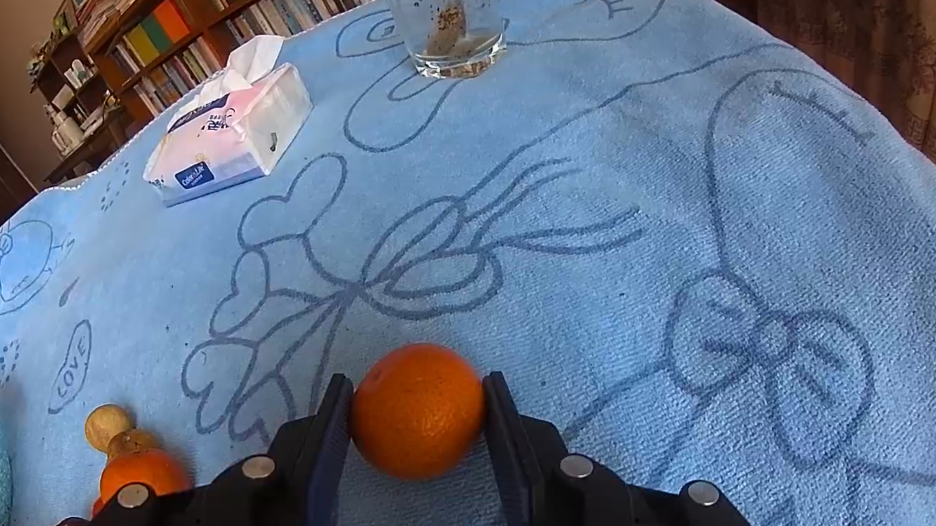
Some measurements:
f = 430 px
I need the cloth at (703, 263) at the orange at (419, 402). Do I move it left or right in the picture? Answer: Left
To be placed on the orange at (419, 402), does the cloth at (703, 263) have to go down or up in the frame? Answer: Down
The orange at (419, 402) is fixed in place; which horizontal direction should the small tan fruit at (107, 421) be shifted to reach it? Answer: Right
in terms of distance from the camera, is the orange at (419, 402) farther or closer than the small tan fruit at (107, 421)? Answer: Closer
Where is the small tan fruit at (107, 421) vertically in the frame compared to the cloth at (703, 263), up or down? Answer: Down
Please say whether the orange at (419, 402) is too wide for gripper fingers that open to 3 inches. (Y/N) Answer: N
